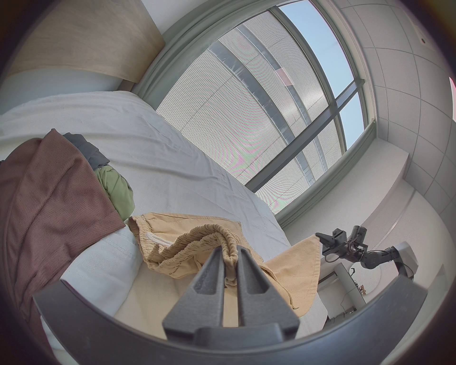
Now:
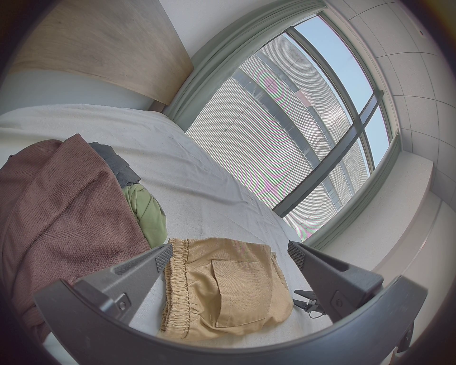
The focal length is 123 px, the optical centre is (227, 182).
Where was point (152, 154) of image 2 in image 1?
[120, 136]
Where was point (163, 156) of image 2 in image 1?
[130, 137]
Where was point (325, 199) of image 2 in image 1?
[296, 176]
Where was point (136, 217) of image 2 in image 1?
[107, 193]
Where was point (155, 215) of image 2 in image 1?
[123, 190]
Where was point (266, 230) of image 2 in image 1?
[235, 203]
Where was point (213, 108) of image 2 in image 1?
[184, 84]
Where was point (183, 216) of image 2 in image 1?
[150, 191]
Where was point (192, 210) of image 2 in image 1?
[159, 186]
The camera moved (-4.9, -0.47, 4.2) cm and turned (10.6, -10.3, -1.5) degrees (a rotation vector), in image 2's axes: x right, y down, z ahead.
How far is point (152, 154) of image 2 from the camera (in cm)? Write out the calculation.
Match in image 1: (120, 136)
Lens distortion: too large to triangulate
Depth by eye: about 38.6 cm
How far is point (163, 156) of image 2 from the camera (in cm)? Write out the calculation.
Match in image 1: (130, 137)
Lens distortion: too large to triangulate
Depth by eye: about 43.6 cm
